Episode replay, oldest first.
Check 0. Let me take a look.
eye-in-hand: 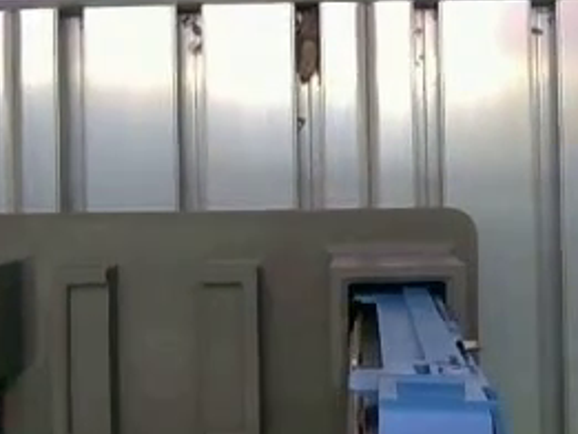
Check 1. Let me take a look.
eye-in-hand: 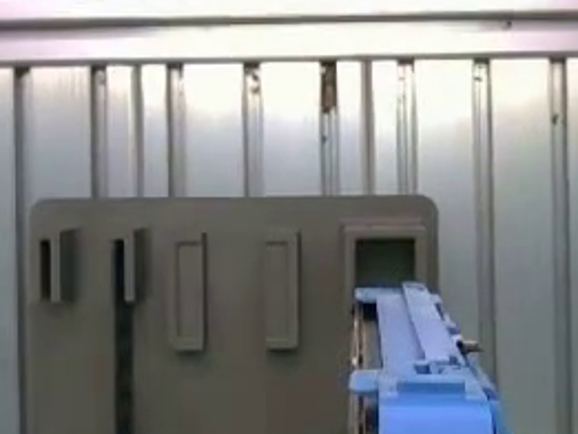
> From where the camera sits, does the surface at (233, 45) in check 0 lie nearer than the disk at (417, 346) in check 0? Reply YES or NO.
NO.
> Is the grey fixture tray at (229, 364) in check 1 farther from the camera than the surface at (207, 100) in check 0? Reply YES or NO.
YES.
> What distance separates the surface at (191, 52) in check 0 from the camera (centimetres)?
30.3
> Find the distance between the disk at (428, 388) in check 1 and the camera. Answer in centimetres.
14.4
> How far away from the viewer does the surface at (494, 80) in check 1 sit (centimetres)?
45.0
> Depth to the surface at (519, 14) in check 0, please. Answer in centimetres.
29.0
